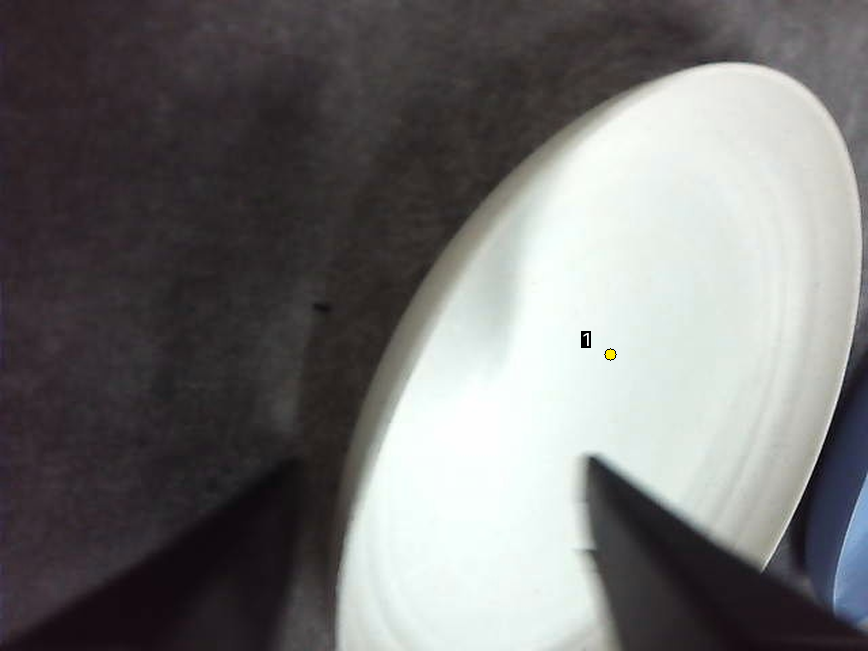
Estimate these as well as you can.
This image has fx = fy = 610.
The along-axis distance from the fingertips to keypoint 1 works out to 0.06 m.
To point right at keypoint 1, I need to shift 0.05 m right and 0.00 m up.
